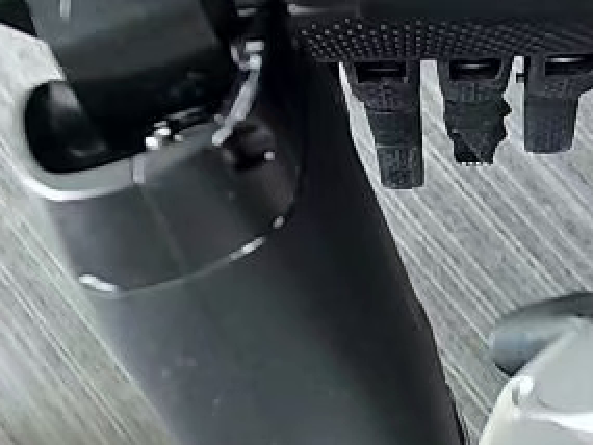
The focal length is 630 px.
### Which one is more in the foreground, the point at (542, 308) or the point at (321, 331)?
The point at (321, 331), I think.

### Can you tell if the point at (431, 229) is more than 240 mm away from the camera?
yes

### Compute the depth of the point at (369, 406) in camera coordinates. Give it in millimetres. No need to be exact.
75 mm from the camera.

